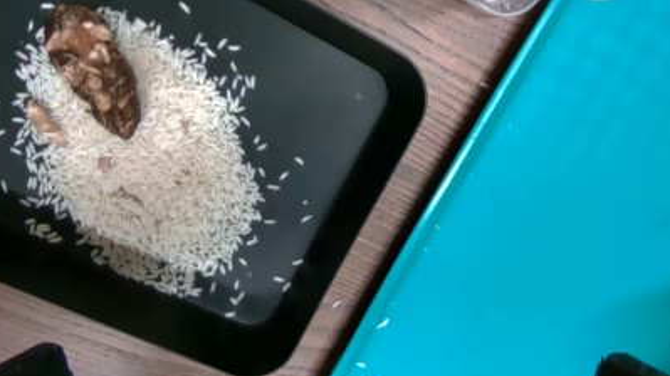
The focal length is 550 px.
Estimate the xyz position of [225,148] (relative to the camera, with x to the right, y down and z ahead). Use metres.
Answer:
(-0.058, -0.021, 0.292)

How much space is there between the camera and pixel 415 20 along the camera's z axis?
0.294 m

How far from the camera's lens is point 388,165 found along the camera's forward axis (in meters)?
0.299

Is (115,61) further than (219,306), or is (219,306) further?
(219,306)

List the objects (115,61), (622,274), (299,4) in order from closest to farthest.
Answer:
(115,61), (299,4), (622,274)

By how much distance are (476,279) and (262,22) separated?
7.67 inches

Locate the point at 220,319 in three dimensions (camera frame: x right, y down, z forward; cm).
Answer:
(-6.6, 7.6, 31.6)

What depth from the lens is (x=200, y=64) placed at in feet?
0.923

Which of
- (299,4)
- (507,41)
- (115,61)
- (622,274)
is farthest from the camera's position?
(622,274)

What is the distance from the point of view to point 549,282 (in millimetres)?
341

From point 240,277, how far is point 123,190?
0.264ft

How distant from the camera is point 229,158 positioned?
11.56 inches

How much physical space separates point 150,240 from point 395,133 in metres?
0.146

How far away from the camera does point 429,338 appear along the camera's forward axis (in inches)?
13.34

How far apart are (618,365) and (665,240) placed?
30.4cm

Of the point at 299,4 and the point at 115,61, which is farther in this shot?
the point at 299,4

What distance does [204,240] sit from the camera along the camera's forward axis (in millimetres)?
303

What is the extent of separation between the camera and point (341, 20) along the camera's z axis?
0.941 feet

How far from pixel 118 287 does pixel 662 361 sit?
351mm

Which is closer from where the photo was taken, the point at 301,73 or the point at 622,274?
the point at 301,73

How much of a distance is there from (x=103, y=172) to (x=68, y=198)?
0.025 meters

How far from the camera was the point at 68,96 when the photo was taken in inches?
10.80

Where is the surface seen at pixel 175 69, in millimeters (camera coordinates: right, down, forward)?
(-82, -61, 279)
